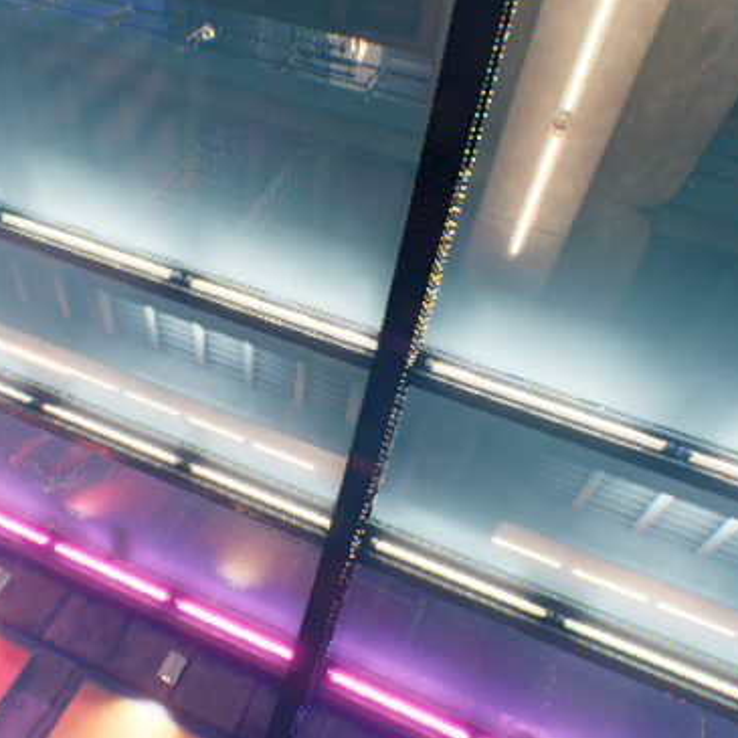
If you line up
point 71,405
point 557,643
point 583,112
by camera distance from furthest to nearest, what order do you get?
point 583,112
point 71,405
point 557,643

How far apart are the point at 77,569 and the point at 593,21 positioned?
35.9ft

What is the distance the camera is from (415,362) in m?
6.22

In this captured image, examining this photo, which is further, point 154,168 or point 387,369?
point 154,168

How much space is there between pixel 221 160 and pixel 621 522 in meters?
15.0

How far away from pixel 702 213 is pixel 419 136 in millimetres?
6180

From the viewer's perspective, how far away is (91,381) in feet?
70.9

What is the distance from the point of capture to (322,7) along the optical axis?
42.5 ft

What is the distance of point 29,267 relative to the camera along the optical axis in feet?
69.0

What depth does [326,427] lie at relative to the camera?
20.1m

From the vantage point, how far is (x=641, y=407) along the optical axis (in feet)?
49.1

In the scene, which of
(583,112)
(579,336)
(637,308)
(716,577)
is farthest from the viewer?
(716,577)

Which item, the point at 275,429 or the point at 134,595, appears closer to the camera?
the point at 134,595

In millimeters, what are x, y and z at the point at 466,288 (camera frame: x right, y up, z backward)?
(1738, 1480, -12167)

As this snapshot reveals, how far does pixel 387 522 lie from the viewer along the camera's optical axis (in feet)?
60.2

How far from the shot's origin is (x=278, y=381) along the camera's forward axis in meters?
20.6

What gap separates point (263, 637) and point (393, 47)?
431 inches

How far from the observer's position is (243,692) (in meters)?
10.2

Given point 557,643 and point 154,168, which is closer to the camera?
point 557,643

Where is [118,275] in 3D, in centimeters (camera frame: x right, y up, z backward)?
(-262, 96, -653)

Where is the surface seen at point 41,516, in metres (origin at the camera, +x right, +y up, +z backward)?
(-6.25, -2.81, -11.75)

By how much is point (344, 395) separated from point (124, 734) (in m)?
12.0

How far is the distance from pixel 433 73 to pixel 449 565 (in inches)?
310
